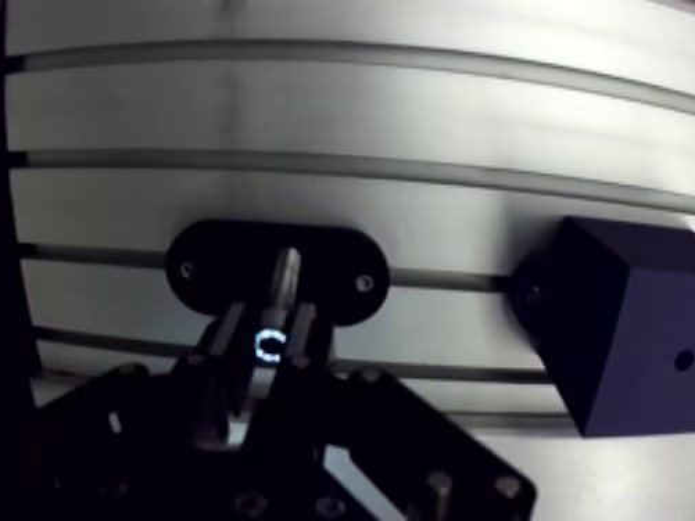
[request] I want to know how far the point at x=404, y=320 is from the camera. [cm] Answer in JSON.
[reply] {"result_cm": 25.4}
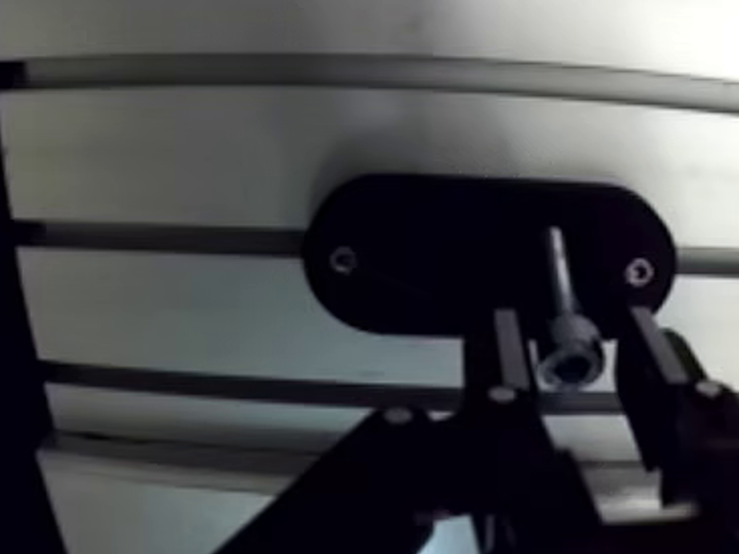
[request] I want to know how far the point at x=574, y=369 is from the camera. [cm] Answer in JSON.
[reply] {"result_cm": 17.1}
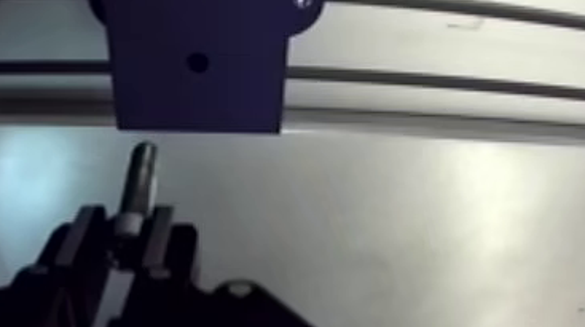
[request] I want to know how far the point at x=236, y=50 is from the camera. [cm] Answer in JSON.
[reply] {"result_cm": 24.6}
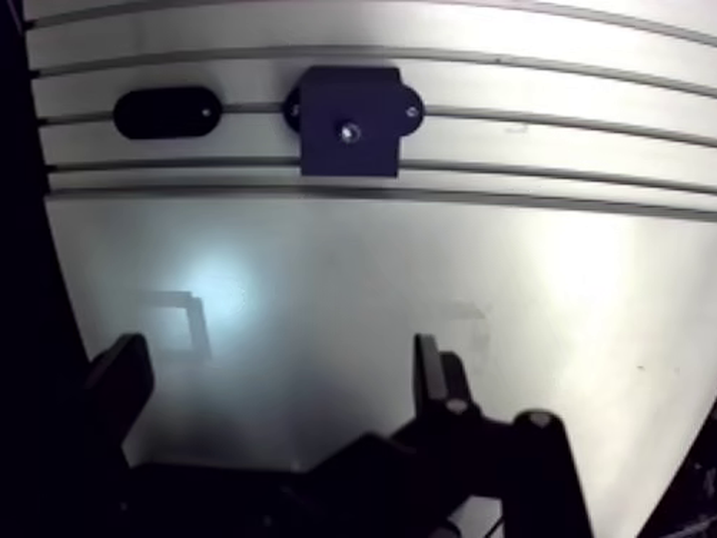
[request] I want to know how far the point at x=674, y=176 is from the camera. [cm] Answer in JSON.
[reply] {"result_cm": 46.7}
